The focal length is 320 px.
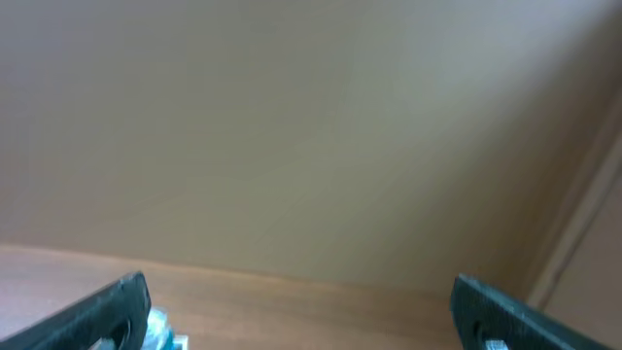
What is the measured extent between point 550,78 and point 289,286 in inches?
24.73

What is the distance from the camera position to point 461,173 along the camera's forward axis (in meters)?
0.61

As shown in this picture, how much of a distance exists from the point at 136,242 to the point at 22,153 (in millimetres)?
279

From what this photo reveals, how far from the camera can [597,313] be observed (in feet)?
1.87

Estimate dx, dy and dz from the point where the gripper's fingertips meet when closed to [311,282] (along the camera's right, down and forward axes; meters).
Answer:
(0.008, 0.205, 0.604)

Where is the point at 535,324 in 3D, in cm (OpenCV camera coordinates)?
(4.7, 3.1, 6.4)

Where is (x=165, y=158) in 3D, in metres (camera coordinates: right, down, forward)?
(-0.278, -0.030, 0.615)

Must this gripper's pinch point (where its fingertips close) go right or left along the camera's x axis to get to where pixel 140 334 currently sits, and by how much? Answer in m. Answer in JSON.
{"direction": "left", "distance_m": 0.048}

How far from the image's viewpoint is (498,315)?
0.241 feet

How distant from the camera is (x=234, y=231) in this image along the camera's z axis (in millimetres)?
669

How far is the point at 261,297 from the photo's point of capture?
0.63 meters

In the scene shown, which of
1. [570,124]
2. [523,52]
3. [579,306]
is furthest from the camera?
[579,306]

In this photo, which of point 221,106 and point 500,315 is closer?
point 500,315

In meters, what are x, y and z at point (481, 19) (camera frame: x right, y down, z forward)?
(0.281, -0.249, 0.505)

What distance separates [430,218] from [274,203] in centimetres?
31.9

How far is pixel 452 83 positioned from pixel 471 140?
0.12m

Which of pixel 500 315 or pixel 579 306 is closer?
pixel 500 315

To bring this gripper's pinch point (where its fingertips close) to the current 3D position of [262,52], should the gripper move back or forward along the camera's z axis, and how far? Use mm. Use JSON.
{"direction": "forward", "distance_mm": 440}

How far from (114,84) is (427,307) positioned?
75.7cm

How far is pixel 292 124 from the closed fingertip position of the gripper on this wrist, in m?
0.50

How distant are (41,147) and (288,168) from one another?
1.603ft

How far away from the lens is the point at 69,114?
58.8 cm

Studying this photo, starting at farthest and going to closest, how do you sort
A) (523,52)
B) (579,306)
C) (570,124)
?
1. (579,306)
2. (570,124)
3. (523,52)

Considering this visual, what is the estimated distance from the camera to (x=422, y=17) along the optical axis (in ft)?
1.66

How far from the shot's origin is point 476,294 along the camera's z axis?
82 millimetres

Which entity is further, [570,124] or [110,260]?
[110,260]

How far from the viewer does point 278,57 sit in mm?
536
